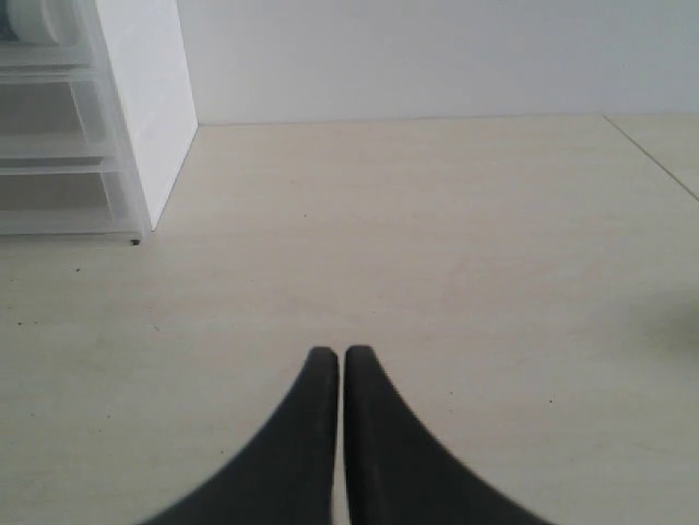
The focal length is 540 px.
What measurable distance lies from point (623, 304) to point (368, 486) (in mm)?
381

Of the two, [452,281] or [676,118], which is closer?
[452,281]

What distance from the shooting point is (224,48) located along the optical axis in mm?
616

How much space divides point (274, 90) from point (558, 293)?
16.12 inches

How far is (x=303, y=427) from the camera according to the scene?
0.082 meters

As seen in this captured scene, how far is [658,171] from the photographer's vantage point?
0.563m

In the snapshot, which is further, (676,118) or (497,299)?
(676,118)

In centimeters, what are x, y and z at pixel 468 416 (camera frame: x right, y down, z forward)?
(7.0, 10.3, 31.5)

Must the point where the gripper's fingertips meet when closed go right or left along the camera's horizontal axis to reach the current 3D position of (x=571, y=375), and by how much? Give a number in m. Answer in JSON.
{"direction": "right", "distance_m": 0.141}

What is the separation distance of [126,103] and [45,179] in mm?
96

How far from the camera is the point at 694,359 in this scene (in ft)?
1.148

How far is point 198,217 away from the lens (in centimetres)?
50.2

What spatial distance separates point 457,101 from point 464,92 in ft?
0.044

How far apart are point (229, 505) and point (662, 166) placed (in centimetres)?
62.5

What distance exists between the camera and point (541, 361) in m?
0.350

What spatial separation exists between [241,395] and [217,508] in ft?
0.929

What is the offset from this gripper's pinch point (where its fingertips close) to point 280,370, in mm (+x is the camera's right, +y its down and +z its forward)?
(-43, 52, 227)

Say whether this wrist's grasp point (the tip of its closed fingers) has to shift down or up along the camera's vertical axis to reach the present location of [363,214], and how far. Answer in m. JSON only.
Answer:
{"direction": "up", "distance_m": 0.055}

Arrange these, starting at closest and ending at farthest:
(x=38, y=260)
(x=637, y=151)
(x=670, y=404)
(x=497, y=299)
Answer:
1. (x=670, y=404)
2. (x=497, y=299)
3. (x=38, y=260)
4. (x=637, y=151)

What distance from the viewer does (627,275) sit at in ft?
1.383

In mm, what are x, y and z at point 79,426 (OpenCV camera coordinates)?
(-156, 108, 316)

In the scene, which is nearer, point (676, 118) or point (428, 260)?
point (428, 260)

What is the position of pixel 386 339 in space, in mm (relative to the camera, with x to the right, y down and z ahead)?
(26, 68, 367)

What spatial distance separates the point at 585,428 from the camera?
1.011 ft

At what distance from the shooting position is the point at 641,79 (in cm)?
65.7

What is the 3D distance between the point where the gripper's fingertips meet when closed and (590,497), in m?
0.220

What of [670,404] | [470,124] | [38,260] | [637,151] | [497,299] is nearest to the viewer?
[670,404]
